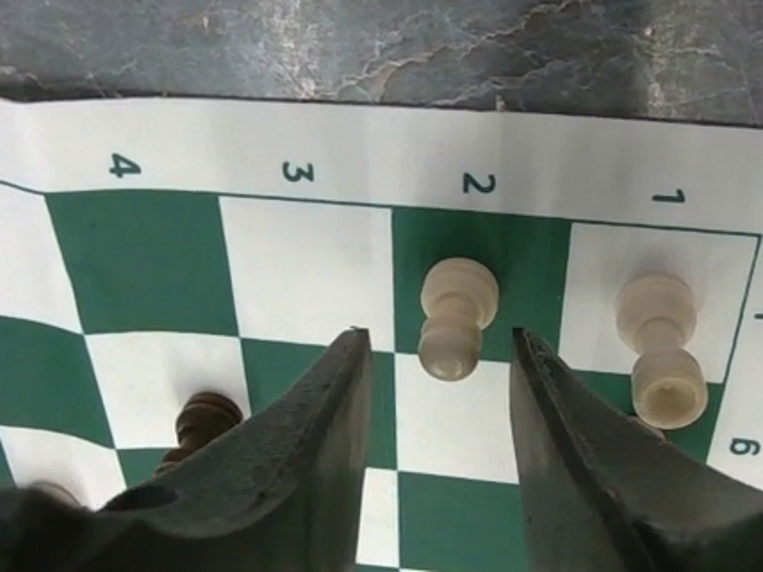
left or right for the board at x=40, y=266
Left

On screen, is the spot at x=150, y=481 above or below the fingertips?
Below

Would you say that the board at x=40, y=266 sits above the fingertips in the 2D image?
Yes

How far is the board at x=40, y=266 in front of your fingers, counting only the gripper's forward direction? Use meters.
0.030 m

